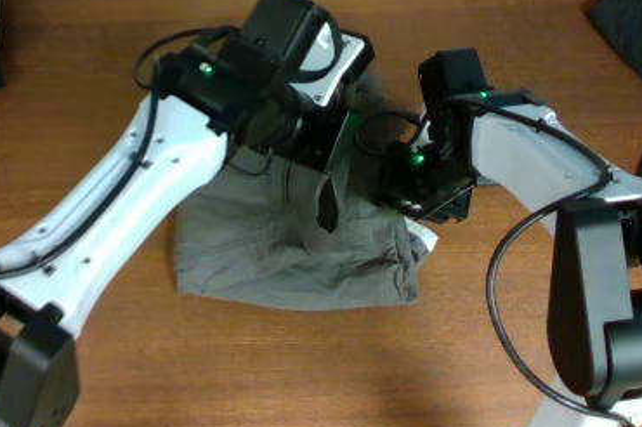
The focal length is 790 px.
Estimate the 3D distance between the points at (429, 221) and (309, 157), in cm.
24.1
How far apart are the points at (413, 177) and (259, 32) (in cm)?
31.3
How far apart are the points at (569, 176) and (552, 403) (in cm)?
17.9
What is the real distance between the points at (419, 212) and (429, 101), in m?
0.131
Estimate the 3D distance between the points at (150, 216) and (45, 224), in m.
0.068
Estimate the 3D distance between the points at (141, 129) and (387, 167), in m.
0.399
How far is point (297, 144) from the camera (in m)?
0.696
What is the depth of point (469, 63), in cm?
77.2
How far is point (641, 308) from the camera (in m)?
0.498
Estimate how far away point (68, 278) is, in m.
0.460
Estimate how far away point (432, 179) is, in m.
0.807
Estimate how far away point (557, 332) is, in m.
0.529
